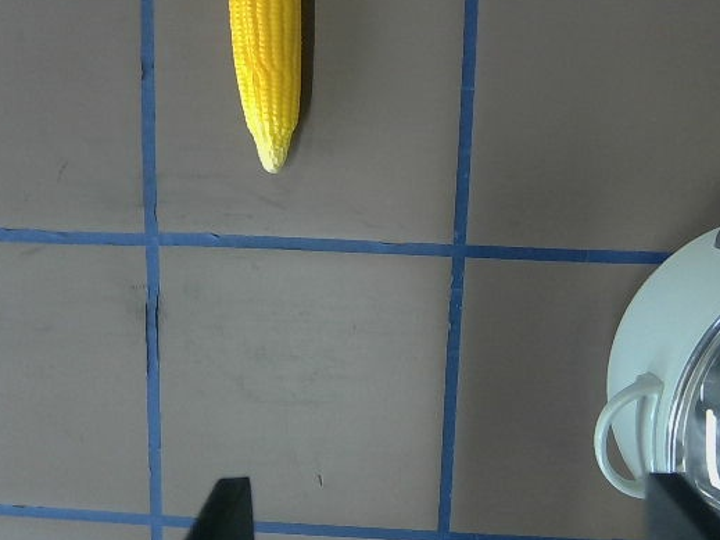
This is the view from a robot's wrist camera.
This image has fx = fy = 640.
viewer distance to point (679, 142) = 46 cm
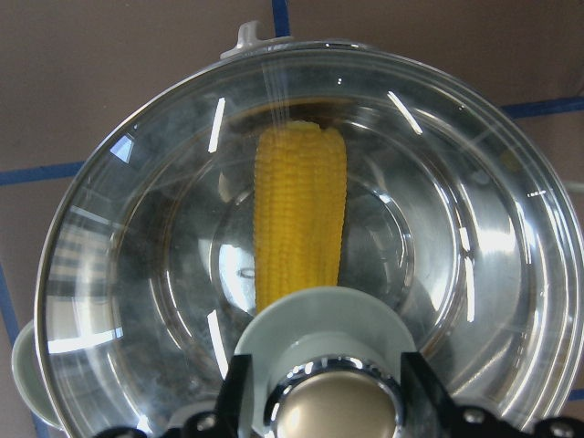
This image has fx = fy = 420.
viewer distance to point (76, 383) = 20 cm
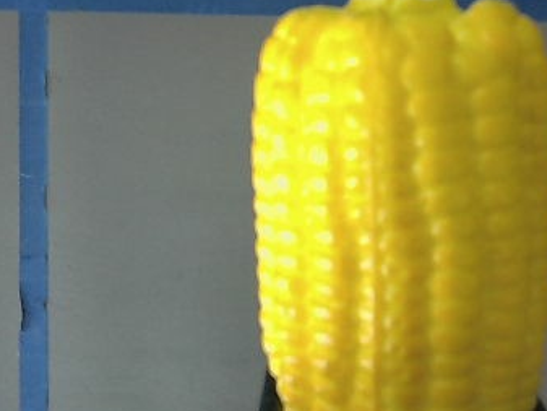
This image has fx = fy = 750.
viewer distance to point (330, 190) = 11 cm
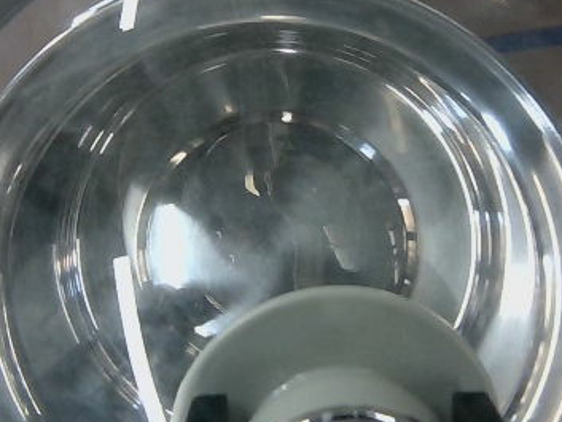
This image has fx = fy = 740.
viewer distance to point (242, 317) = 16 cm
